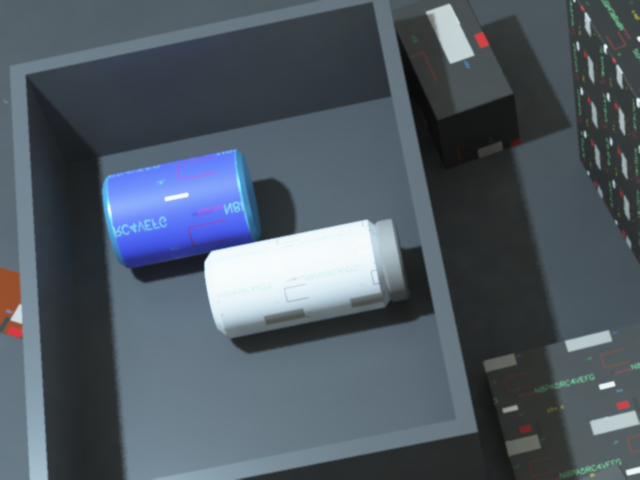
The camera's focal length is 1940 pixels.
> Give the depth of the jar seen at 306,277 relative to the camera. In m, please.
The camera sees the jar seen at 306,277 at a depth of 1.42 meters.
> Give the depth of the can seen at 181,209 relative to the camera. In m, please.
The camera sees the can seen at 181,209 at a depth of 1.47 meters.
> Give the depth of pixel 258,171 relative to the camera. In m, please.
The camera sees pixel 258,171 at a depth of 1.56 meters.
